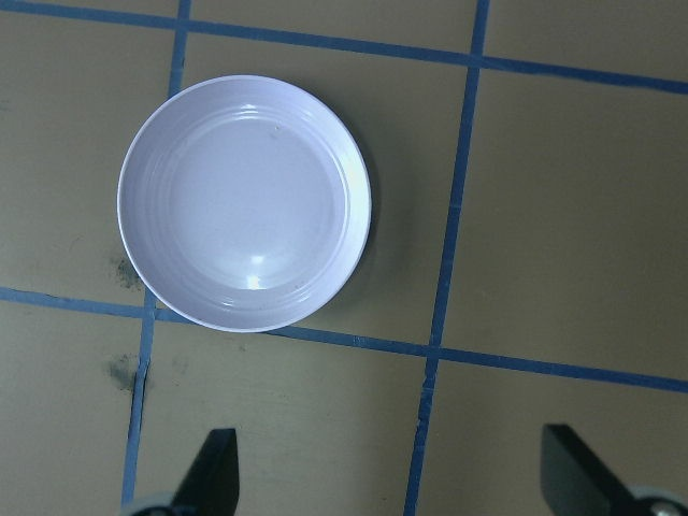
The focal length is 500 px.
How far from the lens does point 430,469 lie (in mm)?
419

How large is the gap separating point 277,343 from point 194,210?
0.13m

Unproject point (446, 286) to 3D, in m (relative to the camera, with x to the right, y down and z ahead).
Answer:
(0.080, 0.026, 0.413)

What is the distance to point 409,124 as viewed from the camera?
40.9cm

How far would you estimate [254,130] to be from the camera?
0.41m

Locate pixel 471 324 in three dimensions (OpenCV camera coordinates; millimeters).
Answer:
(101, 57, 413)

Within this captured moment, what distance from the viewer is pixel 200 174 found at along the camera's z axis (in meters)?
0.41

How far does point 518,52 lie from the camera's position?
1.326 ft

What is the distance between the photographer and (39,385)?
42.8 centimetres

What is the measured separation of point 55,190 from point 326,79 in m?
0.25

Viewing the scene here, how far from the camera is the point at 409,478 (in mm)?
420

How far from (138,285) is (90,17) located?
22.9cm

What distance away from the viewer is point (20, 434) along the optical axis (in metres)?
0.43

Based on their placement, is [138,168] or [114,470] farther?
[114,470]

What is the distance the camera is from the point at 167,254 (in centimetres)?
41.1

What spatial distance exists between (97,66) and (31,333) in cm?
23.6

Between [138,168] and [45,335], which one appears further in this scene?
[45,335]

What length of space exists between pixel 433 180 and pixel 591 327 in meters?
0.18

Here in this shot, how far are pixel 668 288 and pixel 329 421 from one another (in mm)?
301

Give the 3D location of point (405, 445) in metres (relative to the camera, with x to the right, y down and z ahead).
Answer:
(0.047, 0.161, 0.419)

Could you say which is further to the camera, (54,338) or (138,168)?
(54,338)
